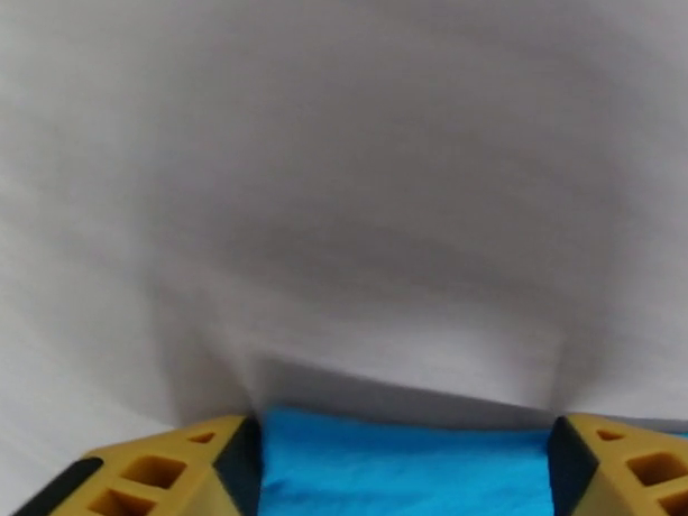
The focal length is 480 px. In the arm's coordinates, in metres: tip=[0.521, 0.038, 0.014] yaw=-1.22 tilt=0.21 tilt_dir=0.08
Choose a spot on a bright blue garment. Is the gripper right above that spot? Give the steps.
Bright blue garment: pixel (360, 497)
Where the gripper would land: (401, 451)
Gap right in the image ≈ -0.009 m
Gap up in the image ≈ -0.016 m
Image right, in the arm's axes = (cos(yaw), sin(yaw)) = (cos(-1.22), sin(-1.22)) = (0.344, -0.939)
Image up, in the arm's axes = (-sin(yaw), cos(yaw)) = (0.939, 0.344)
Move = gap right * image right + gap up * image up = -0.009 * (0.344, -0.939) + (-0.016) * (0.939, 0.344) = (-0.018, 0.003) m
New position = tip + move = (0.521, 0.038) + (-0.018, 0.003) = (0.503, 0.041) m
Length of the move = sqrt((-0.018)^2 + 0.003^2) = 0.018 m
Lined up (within 0.02 m)? 0.018 < 0.02, so yes
